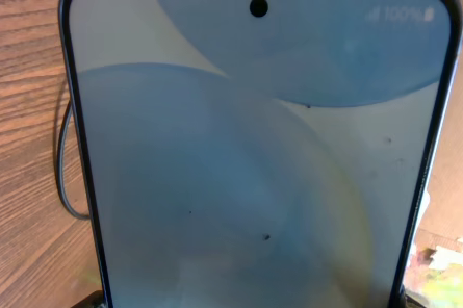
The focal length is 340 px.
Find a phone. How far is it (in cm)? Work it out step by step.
Pixel: (259, 104)
Endpoints: (86, 187), (423, 187)
Size in the image = 423 - 86 = 337 px
True size ≈ 7.5 cm
Distance = focal length × true size / size in the image = 340 × 7.5 / 337 = 7.6 cm
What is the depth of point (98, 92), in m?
0.069
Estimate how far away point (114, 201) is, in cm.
7.8
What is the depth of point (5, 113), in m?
0.229
